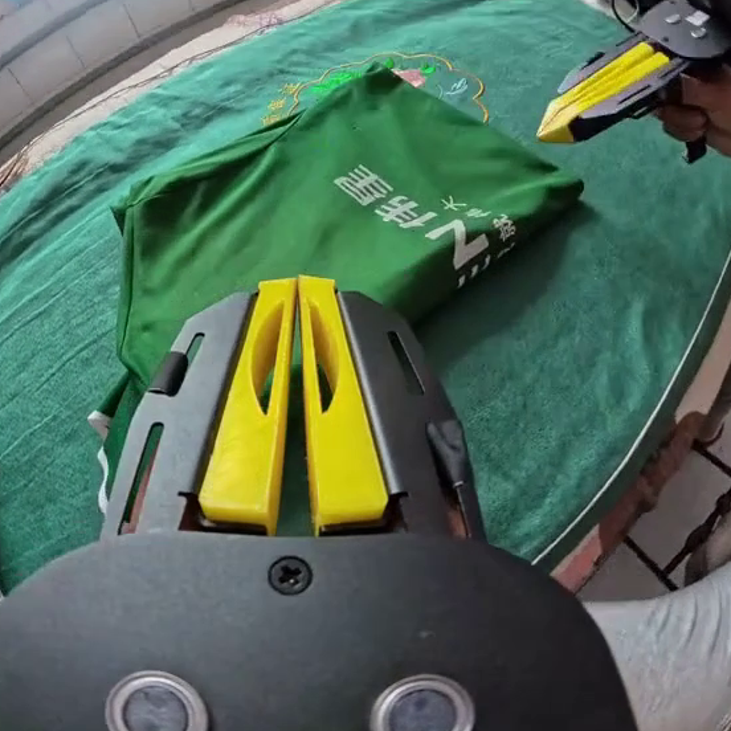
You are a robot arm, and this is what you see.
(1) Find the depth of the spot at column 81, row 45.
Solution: The depth is 68.1 cm.
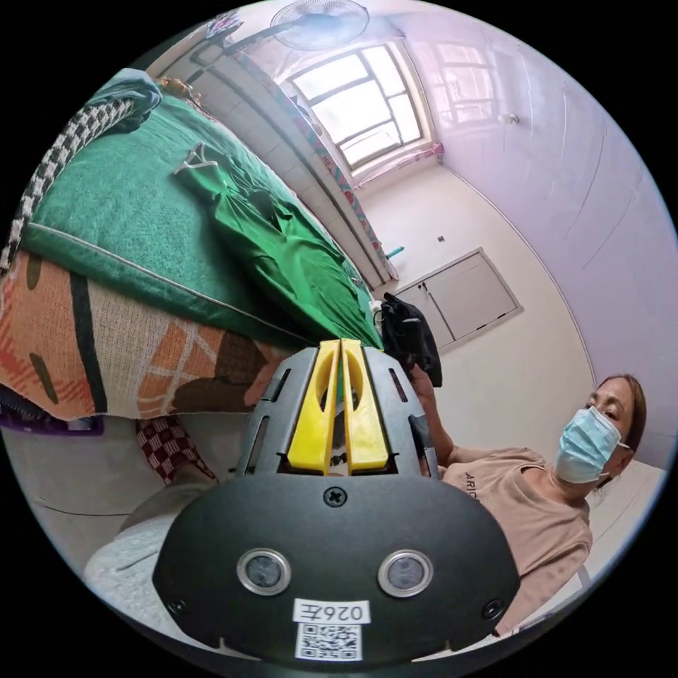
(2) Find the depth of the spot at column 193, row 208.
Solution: The depth is 19.6 cm.
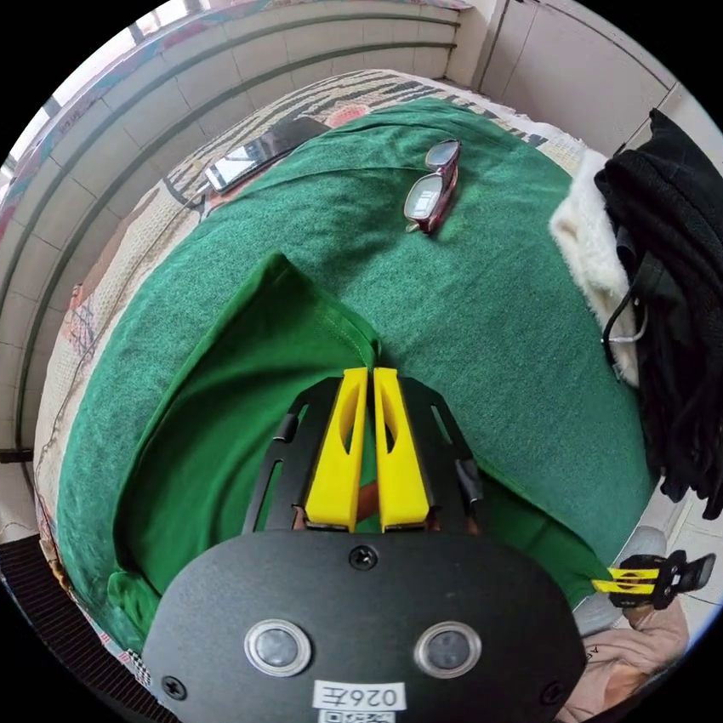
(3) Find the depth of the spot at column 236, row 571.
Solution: The depth is 3.9 cm.
